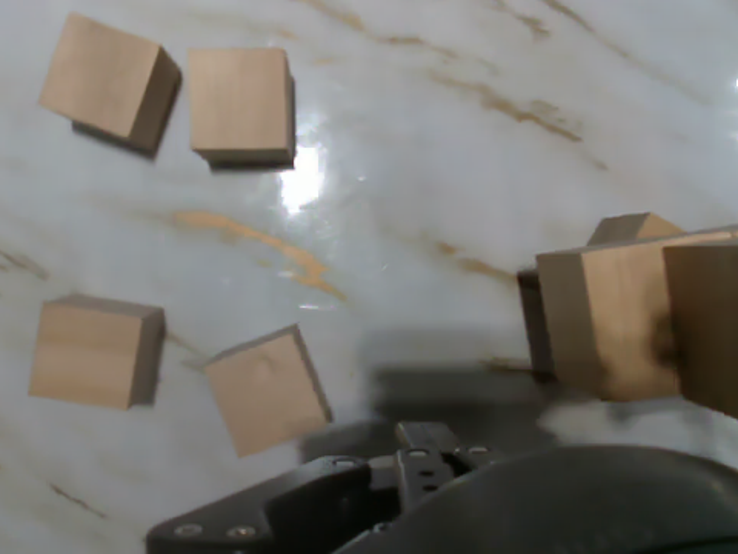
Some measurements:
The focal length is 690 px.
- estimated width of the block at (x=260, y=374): 2.0 in
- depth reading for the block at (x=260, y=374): 13.6 in
